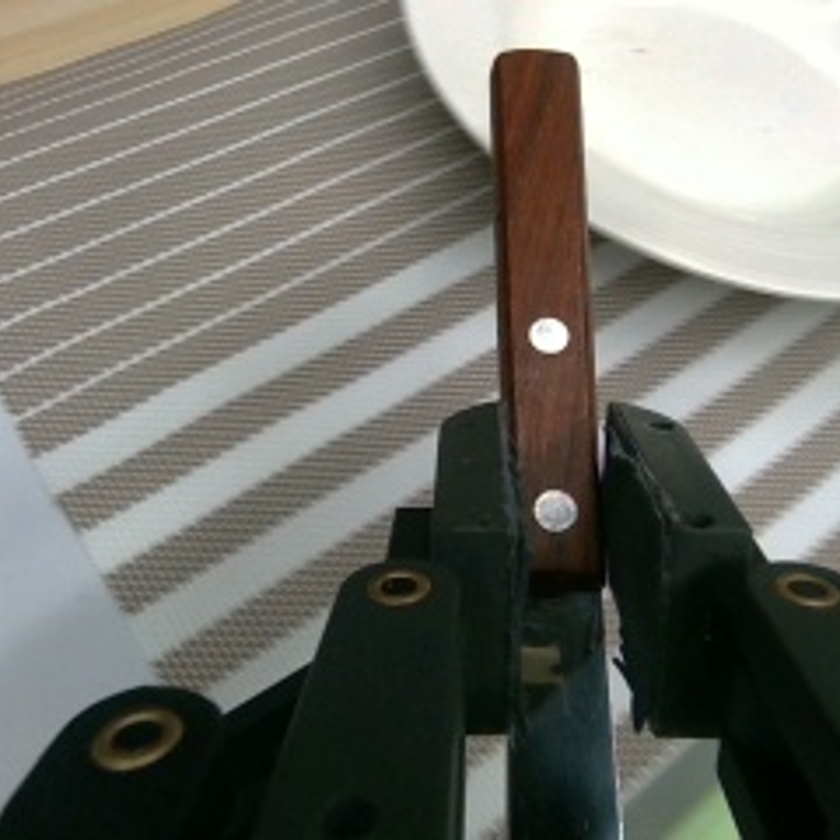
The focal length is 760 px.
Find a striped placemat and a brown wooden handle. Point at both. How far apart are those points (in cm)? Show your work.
Striped placemat: pixel (197, 208), depth ≈ 21.2 cm
Brown wooden handle: pixel (547, 397), depth ≈ 9.9 cm
Difference across the image ≈ 10.6 cm
Depth difference = 21.2 - 9.9 = 11.3 cm
Total distance = √(difference across the image² + depth difference²) = √(10.6² + 11.3²) = 15.5 cm
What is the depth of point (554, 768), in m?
0.086
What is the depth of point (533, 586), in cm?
9.4
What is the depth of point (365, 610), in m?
0.068
